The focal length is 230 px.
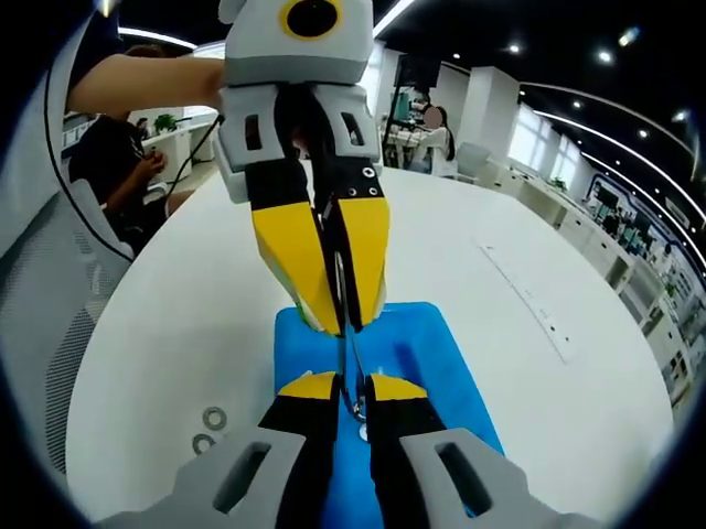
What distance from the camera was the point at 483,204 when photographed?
0.638 meters

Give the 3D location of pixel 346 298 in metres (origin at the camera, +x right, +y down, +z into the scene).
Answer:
(-0.003, 0.010, 0.084)

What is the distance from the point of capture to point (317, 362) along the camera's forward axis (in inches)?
6.87

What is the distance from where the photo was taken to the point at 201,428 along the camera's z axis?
0.369 ft

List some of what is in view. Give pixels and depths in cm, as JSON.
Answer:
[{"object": "container", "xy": [430, 364], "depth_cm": 16.8}]

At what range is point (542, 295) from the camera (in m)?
0.304

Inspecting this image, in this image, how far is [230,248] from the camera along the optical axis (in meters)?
0.279

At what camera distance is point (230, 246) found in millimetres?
282

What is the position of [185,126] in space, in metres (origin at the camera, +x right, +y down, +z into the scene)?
(-2.919, -2.485, 2.639)

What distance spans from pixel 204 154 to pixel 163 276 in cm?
412.8

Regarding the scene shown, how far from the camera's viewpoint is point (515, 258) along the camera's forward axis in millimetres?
390

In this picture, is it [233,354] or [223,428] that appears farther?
[233,354]

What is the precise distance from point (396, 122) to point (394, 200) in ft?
5.040

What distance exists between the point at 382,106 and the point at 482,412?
450.3 cm

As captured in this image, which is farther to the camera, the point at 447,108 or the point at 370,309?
the point at 447,108

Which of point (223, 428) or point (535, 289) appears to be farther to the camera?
point (535, 289)

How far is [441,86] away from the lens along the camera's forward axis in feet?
10.454
